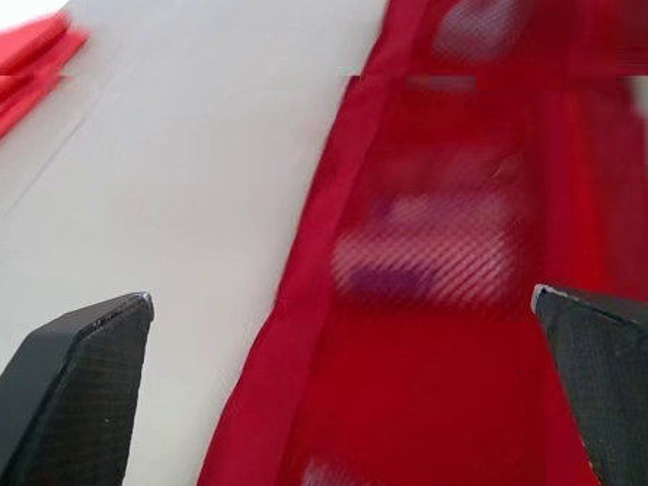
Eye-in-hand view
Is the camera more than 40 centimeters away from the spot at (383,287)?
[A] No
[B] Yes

[A] No

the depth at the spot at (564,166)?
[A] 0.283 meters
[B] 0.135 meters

[A] 0.283 meters

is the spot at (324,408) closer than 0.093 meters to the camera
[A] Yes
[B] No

[B] No

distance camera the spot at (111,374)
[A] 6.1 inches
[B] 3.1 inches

[B] 3.1 inches

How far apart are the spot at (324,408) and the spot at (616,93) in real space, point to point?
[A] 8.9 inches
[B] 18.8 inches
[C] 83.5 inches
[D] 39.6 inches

[A] 8.9 inches

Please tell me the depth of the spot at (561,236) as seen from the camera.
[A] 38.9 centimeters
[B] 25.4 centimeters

[B] 25.4 centimeters

